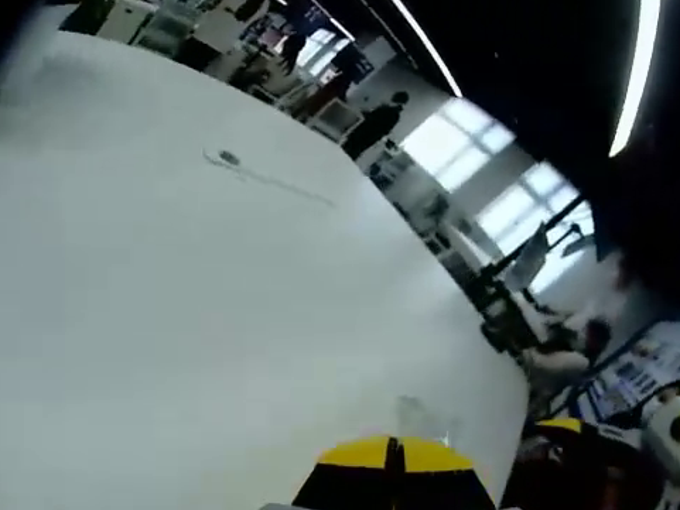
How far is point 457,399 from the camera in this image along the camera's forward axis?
357 millimetres

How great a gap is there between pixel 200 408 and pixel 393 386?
0.689ft

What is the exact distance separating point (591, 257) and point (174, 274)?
4.402 meters

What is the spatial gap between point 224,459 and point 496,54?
4198 mm

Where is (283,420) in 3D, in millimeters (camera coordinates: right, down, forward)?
(-45, 114, 186)

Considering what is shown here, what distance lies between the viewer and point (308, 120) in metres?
2.835

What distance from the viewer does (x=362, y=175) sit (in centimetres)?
106.1

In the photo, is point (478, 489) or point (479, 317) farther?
point (479, 317)

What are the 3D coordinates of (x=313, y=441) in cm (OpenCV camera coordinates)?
(-2.5, 13.3, 18.7)

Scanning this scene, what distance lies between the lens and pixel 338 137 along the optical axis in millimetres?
3007

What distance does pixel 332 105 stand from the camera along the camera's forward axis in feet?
8.987

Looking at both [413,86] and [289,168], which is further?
[413,86]

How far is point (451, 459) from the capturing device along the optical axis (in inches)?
2.93

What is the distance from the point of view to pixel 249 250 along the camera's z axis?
1.015ft

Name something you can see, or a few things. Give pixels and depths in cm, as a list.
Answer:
- white table (170, 322): 18.5 cm

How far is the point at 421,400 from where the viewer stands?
0.305m

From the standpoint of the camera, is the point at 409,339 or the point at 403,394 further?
the point at 409,339

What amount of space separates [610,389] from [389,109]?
12.605 ft
